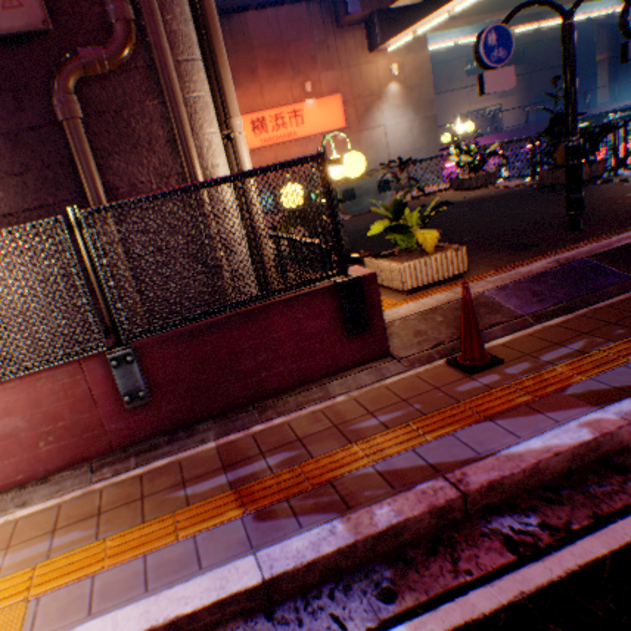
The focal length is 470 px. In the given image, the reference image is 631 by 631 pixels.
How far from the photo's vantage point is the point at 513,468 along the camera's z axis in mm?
3315

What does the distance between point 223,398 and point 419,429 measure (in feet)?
6.26

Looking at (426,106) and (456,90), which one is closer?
(426,106)

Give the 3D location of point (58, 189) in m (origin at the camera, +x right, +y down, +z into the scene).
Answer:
(-2.87, -1.40, 4.98)

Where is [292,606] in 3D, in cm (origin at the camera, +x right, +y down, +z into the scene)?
(-15, 172, 276)

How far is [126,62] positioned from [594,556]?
5895 mm

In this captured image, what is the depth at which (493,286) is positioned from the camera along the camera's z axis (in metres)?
6.19

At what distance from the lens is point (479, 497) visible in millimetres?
3217

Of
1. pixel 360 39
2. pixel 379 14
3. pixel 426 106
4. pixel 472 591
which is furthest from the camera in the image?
pixel 426 106

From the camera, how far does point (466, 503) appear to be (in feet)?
10.5

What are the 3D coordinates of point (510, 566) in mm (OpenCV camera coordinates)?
(1107, 1452, 2838)

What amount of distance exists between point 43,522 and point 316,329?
9.71 feet

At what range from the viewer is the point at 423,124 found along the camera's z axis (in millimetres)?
25430

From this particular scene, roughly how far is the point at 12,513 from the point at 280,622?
262 cm

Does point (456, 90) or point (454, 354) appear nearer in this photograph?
point (454, 354)

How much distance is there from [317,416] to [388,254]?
380 centimetres

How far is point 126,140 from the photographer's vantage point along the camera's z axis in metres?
5.14

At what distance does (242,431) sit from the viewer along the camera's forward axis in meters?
4.39

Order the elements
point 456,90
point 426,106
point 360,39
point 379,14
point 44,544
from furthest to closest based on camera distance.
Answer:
point 456,90 → point 426,106 → point 360,39 → point 379,14 → point 44,544

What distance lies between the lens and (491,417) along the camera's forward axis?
3912mm

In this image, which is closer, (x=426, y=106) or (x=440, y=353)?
(x=440, y=353)

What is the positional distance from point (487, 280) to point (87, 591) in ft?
18.4

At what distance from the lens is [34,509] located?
148 inches
